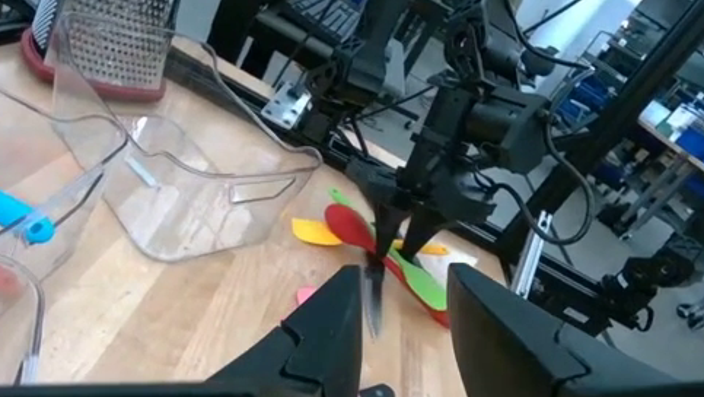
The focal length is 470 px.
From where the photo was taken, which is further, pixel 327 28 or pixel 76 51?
pixel 327 28

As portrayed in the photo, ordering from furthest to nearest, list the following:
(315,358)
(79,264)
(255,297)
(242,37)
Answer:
1. (242,37)
2. (255,297)
3. (79,264)
4. (315,358)

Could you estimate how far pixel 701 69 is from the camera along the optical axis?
193.40 inches

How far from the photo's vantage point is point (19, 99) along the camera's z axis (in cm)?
47.9

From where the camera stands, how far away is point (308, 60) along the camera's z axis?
3.284 feet

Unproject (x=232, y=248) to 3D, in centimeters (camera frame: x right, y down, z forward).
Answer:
(-11.7, 4.9, 46.5)

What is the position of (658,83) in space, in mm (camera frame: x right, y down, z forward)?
(402, -150, 610)

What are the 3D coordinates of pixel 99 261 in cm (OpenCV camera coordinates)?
(-20.0, 5.0, 37.4)

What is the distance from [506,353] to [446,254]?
62.8 centimetres

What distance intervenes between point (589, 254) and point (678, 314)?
0.86 metres

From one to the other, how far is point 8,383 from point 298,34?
85.5 cm

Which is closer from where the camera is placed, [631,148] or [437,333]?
[437,333]

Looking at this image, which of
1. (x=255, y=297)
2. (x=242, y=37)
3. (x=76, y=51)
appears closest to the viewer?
(x=255, y=297)

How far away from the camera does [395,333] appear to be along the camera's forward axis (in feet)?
1.60

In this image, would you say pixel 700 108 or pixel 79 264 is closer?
pixel 79 264

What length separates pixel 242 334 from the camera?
388mm

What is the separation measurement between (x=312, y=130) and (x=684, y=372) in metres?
3.39

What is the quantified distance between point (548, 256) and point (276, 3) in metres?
0.75

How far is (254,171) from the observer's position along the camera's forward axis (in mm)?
603

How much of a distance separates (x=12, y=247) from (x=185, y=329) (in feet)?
0.49

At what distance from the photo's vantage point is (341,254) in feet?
1.81

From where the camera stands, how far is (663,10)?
4.50 metres

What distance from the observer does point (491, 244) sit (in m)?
0.77
